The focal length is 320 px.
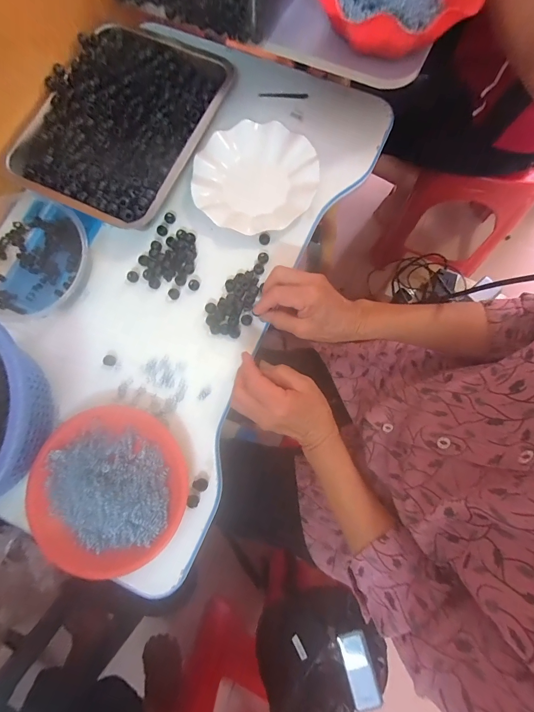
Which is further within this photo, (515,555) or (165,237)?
(165,237)

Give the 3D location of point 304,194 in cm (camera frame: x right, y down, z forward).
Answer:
(5.6, -23.6, 46.8)

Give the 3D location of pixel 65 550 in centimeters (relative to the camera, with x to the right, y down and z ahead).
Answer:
(-23.8, 23.1, 38.8)

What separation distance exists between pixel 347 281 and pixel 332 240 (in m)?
0.357

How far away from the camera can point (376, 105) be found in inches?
19.88

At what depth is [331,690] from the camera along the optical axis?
58.3cm

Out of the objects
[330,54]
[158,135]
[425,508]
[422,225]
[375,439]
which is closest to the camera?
[425,508]

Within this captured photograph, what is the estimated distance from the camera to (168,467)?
1.367 ft

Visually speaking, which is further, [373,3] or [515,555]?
[373,3]

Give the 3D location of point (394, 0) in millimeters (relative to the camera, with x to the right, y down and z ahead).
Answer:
(164, -456, 410)

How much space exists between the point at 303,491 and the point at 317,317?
267 mm

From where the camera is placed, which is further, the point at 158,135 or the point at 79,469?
the point at 158,135

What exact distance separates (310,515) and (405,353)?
274 millimetres

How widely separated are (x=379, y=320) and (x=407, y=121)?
0.480 m

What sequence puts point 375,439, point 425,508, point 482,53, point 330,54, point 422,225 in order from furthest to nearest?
point 422,225
point 482,53
point 330,54
point 375,439
point 425,508

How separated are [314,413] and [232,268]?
0.241 meters

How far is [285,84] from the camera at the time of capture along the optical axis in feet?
1.716

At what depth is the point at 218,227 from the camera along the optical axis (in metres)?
0.474

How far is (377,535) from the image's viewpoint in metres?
0.329

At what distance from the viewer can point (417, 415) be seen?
348 millimetres

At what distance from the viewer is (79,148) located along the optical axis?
0.489 m

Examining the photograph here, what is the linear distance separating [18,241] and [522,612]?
69.3 centimetres

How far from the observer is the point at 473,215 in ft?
3.669
